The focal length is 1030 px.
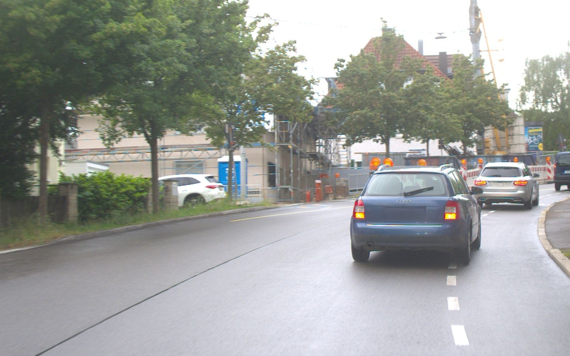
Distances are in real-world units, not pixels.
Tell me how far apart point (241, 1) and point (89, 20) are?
1032 cm

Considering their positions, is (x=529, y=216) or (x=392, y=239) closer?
(x=392, y=239)

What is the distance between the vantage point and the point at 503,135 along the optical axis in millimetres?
67654

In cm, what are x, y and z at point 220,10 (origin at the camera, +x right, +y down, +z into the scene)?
(-186, -479, 2963)

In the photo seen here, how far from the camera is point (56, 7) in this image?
19552mm

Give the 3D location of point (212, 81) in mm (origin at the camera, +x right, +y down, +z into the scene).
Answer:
(-1962, -2603, 27844)

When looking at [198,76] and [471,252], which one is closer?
[471,252]

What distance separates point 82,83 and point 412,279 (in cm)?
954

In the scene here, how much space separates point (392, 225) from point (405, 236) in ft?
0.78

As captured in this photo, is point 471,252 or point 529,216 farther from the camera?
point 529,216

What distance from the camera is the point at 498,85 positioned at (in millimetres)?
60935

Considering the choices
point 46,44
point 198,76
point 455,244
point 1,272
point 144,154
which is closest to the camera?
point 455,244

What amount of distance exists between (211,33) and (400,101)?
2363 centimetres

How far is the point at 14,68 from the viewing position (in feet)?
64.3

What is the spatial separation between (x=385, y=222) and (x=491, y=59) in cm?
4976

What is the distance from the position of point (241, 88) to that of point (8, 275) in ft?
63.6

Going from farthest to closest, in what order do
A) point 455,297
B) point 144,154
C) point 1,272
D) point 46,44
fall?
point 144,154
point 46,44
point 1,272
point 455,297

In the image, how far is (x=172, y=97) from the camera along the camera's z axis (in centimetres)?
2778

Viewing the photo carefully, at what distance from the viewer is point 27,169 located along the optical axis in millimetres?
27511

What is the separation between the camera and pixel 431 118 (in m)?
50.7

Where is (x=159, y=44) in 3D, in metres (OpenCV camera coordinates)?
(-2.78, -2.93, 22.78)

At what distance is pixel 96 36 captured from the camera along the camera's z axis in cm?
2190

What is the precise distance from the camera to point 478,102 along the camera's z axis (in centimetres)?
6002
